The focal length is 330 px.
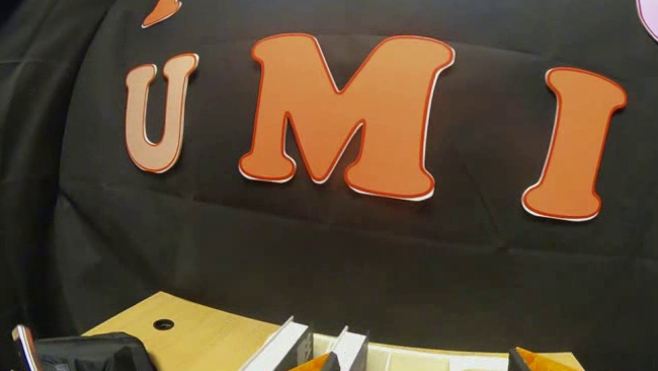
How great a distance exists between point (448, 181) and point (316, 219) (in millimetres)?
240

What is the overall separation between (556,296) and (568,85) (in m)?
0.43

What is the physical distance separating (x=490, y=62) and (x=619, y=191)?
0.32 metres

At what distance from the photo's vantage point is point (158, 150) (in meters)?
0.68

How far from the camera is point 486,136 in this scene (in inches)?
17.29

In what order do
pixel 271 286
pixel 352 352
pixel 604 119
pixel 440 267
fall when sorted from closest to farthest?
pixel 352 352 < pixel 604 119 < pixel 440 267 < pixel 271 286

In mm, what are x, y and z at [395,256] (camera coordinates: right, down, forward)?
(113, 140, 540)

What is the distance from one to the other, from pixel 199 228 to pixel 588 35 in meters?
0.85

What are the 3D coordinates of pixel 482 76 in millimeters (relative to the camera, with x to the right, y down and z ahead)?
(216, -193, 423)

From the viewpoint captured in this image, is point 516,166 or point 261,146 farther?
point 261,146

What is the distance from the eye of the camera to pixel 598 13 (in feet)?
1.07

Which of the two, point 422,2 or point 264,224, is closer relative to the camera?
point 422,2

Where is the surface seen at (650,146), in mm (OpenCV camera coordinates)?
(514, -101, 337)

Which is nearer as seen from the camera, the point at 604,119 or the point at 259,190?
the point at 604,119

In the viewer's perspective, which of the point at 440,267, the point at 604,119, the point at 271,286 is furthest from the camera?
the point at 271,286

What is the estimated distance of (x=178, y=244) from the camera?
726 millimetres

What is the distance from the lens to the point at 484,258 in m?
0.48

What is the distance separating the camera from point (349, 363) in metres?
0.26

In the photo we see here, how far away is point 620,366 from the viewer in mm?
411

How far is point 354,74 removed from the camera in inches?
19.17

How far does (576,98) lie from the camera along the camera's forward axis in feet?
1.23

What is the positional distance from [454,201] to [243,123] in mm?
401

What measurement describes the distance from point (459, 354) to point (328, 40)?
72.5cm
